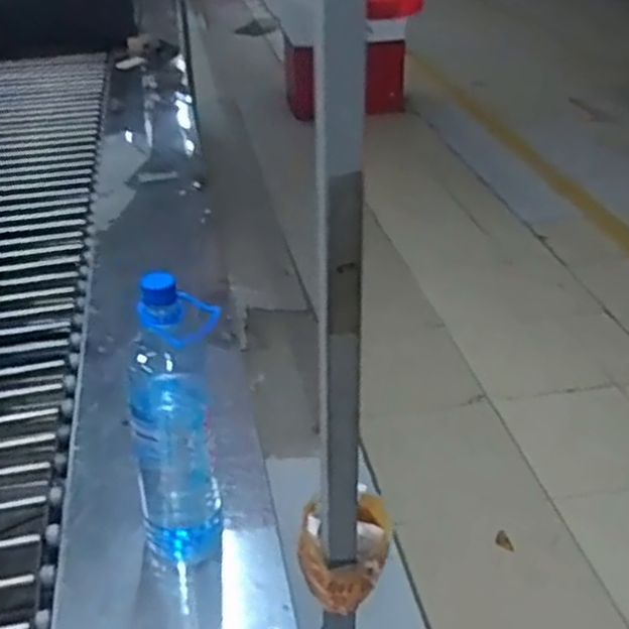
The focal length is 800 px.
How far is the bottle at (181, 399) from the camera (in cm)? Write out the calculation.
Opposite edges: (172, 273), (173, 562)
Actual size ≈ 28.3 cm
Apparent size = √((173 − 172)² + (562 − 273)²) = 289 px
Distance from the camera = focal length × actual size / apparent size = 800 × 28.3 / 289 = 78.3 cm
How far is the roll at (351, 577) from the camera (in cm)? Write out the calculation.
Opposite edges: (358, 490), (358, 608)
Actual size ≈ 12.5 cm
Apparent size = 608 − 490 = 118 px
Distance from the camera = focal length × actual size / apparent size = 800 × 12.5 / 118 = 84.7 cm
